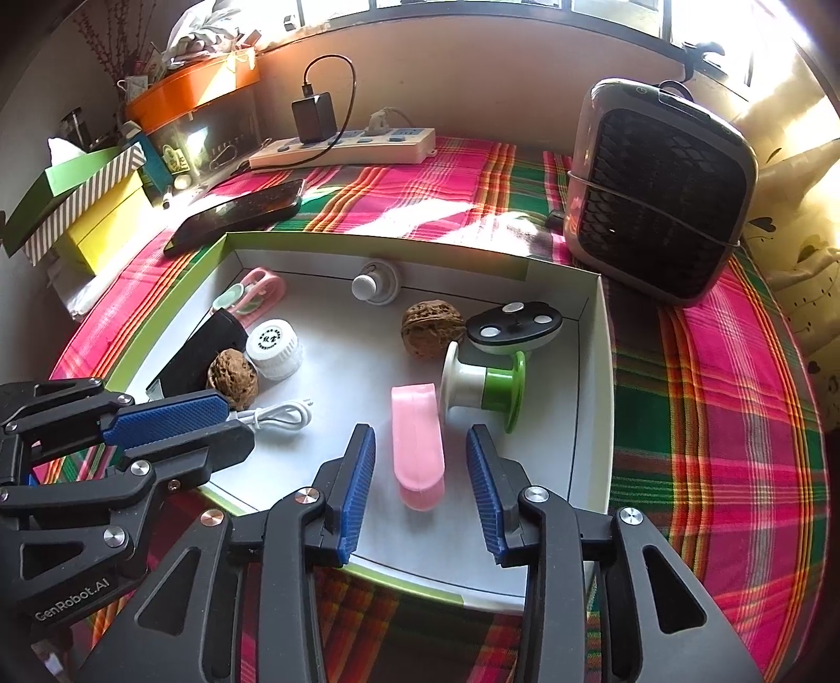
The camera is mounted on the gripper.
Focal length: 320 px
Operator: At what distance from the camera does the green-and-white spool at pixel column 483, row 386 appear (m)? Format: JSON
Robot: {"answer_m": 0.120}
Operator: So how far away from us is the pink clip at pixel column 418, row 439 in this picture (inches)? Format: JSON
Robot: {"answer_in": 4.4}
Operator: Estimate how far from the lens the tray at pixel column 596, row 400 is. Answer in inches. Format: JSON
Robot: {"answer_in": 4.6}
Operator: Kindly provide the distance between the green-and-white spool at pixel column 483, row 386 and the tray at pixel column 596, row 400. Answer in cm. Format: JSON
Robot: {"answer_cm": 4.8}
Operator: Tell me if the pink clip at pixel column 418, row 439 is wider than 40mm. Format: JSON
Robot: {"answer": false}
